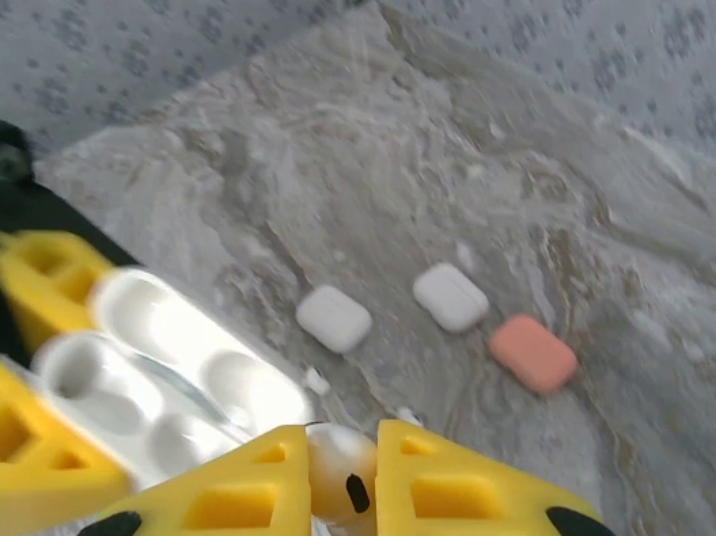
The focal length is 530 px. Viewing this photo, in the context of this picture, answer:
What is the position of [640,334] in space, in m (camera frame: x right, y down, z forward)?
(0.220, 0.052, 0.422)

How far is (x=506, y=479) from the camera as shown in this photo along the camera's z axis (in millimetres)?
72

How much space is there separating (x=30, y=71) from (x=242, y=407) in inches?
26.25

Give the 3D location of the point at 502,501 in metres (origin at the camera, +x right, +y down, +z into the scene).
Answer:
(0.018, 0.029, 0.068)

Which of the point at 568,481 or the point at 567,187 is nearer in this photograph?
the point at 568,481

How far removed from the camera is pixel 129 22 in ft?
2.12

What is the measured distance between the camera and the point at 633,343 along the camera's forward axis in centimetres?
41.7

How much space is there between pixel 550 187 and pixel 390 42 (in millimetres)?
324

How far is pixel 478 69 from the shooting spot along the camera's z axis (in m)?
0.65

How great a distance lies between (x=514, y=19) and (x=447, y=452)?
26.11 inches

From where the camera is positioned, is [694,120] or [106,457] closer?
[106,457]

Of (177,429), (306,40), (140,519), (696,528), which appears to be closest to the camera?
(140,519)

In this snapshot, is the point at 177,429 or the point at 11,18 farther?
the point at 11,18

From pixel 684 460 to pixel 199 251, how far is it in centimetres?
42.4

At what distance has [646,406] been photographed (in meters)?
0.39

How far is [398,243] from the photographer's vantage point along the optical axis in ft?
1.62

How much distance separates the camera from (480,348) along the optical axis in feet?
1.39

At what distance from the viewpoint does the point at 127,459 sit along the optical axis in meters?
0.11

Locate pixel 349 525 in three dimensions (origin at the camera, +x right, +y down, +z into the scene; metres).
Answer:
(-0.001, 0.043, 0.090)

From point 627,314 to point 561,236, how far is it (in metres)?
0.09

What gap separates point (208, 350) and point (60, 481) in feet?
0.14

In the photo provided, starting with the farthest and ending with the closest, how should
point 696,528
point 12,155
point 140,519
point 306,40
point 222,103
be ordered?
1. point 306,40
2. point 222,103
3. point 696,528
4. point 12,155
5. point 140,519

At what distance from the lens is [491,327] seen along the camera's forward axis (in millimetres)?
435
